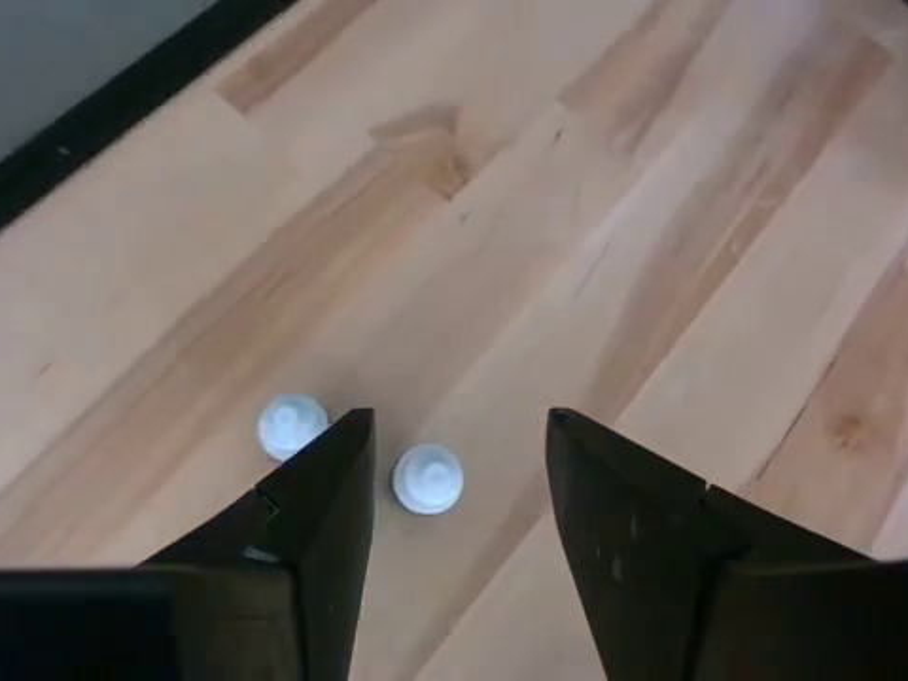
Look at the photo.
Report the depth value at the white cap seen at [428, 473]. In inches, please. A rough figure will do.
6 inches.
